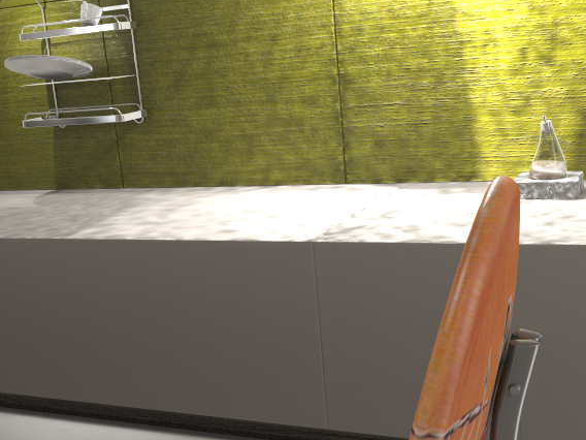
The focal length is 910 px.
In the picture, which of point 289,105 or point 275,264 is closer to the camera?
point 275,264

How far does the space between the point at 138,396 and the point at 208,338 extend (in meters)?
0.19

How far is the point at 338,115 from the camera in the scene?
69.8 inches

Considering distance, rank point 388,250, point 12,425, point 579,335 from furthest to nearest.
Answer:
point 388,250 > point 579,335 > point 12,425

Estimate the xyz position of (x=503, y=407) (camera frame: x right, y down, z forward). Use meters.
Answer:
(0.08, 0.07, 0.36)

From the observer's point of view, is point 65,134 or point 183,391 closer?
point 183,391

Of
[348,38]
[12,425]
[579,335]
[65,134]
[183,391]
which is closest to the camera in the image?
[12,425]

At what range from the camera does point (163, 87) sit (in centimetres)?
191

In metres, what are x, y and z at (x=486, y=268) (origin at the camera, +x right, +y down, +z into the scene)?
(0.06, 0.02, 0.31)

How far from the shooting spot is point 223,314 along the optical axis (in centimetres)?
143

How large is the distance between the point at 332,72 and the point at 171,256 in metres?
0.54

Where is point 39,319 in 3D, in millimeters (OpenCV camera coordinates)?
(-446, 175, 1580)

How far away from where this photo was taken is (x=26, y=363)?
162cm

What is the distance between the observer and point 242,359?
143cm

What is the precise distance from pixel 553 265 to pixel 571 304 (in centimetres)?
6

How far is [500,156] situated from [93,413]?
3.86ft

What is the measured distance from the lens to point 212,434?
60 centimetres

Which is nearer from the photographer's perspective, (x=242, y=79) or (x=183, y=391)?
(x=183, y=391)

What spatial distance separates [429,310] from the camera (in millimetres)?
1291

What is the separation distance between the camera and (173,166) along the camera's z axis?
1.94 meters

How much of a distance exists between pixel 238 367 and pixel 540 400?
0.46m

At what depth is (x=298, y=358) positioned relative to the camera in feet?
4.56

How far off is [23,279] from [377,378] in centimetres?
65
